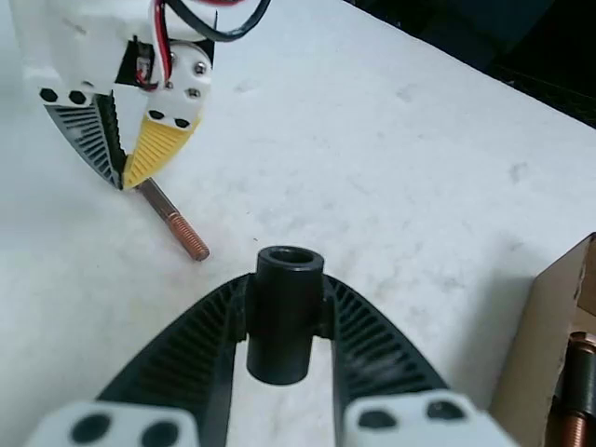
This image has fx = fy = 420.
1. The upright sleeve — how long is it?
Roughly 0.04 m
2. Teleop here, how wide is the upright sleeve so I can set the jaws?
Roughly 0.02 m
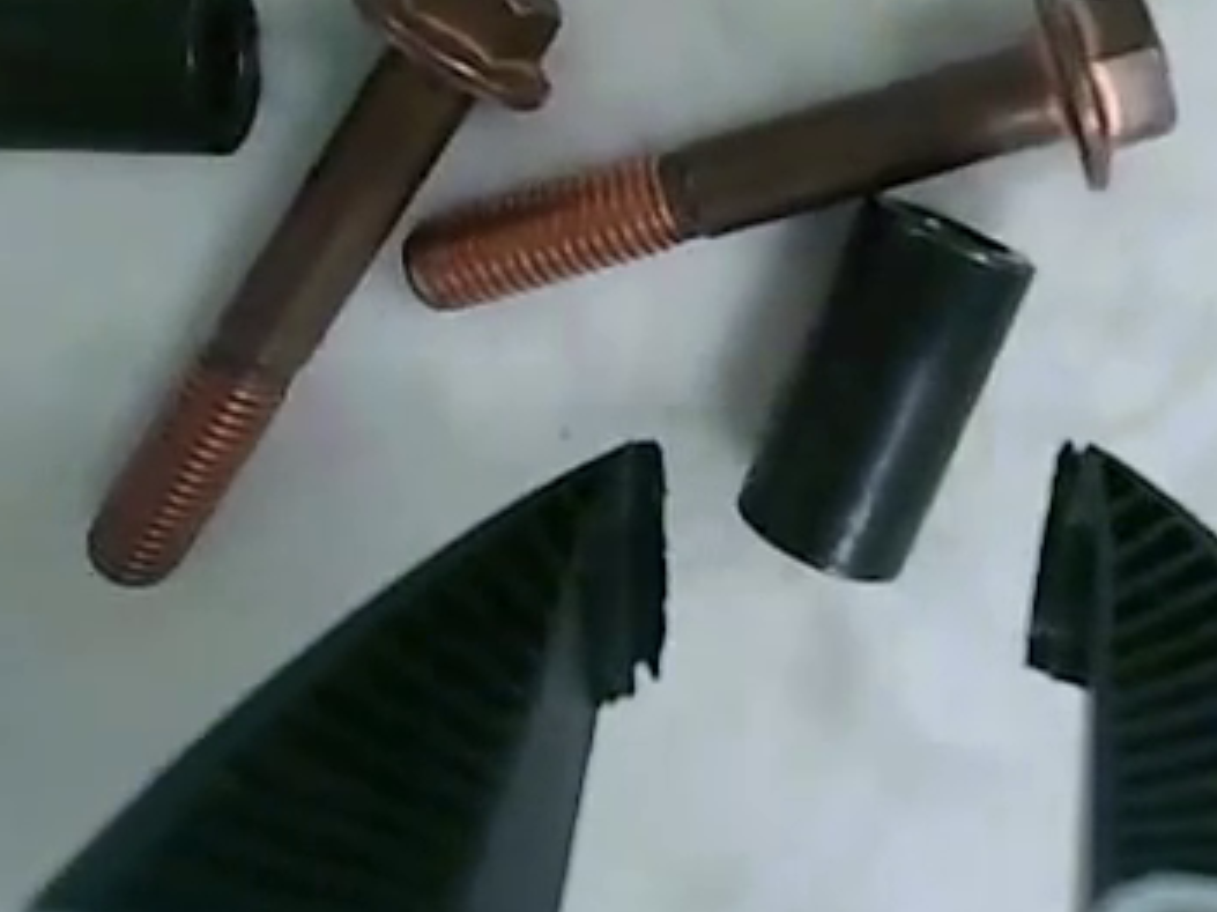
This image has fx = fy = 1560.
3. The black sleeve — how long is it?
Roughly 0.03 m
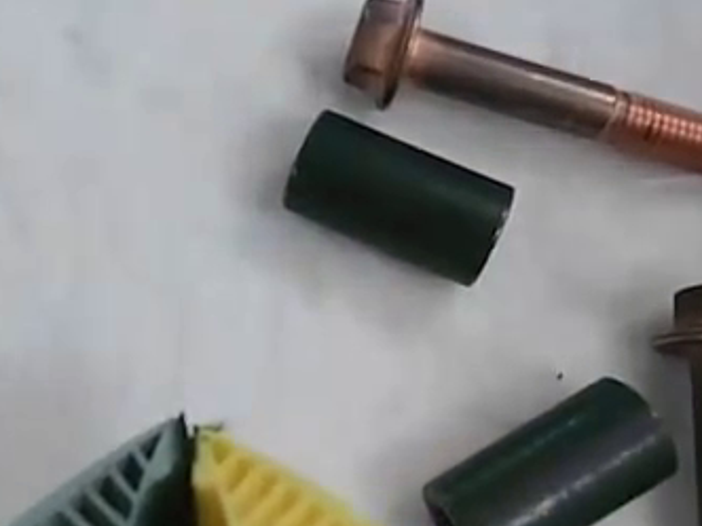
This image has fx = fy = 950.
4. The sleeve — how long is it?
Roughly 0.04 m
